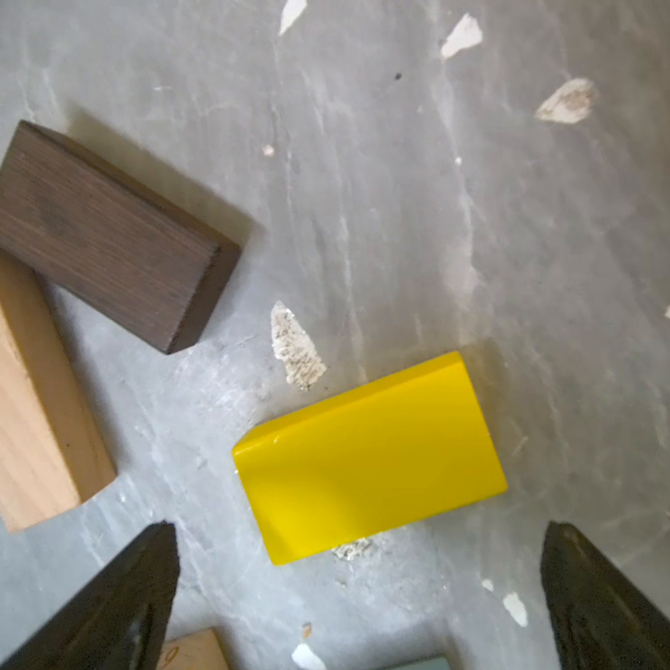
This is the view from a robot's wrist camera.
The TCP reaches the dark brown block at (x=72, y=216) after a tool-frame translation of seven centimetres left, six centimetres up and four centimetres forward.
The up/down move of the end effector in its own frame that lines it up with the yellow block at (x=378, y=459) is one centimetre up.
